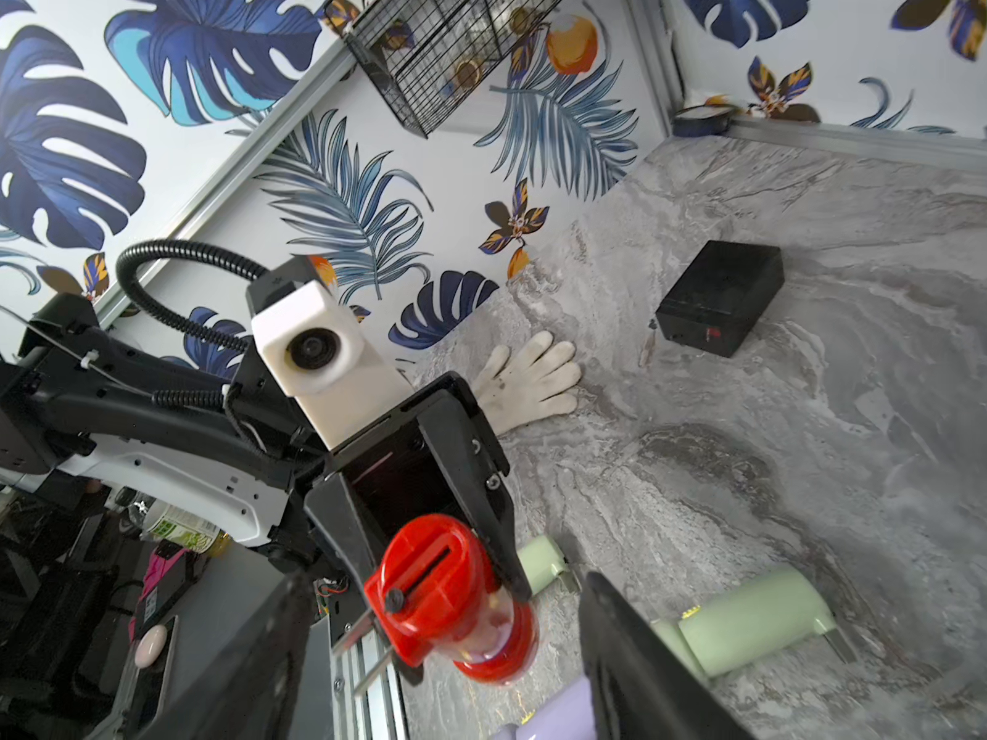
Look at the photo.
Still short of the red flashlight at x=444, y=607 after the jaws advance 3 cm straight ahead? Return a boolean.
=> false
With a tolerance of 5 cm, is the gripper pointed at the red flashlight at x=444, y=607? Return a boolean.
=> true
